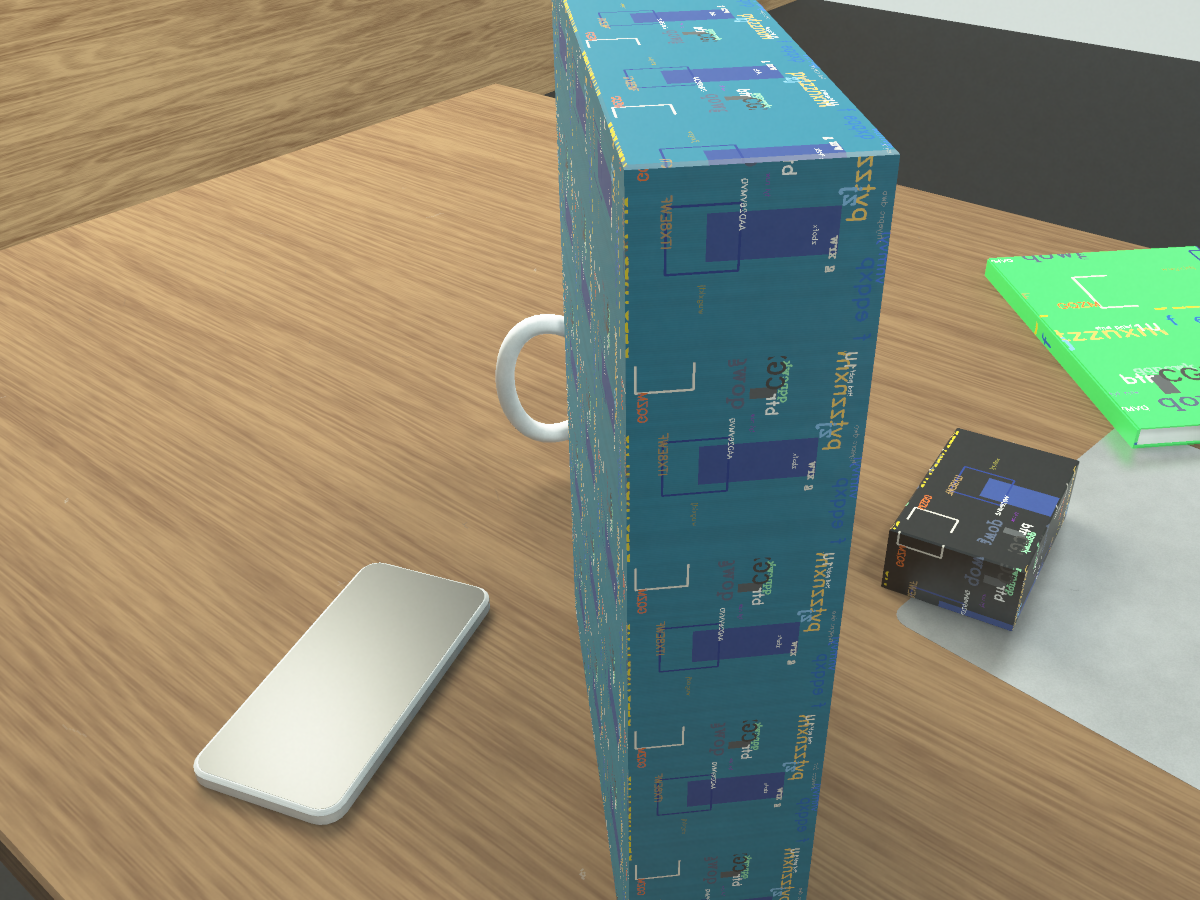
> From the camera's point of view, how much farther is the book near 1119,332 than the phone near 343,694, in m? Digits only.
0.242
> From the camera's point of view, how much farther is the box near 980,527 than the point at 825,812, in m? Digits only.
0.088
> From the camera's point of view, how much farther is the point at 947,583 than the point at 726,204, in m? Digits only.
0.298
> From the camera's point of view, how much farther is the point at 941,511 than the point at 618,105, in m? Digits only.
0.285
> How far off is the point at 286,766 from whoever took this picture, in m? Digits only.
0.468
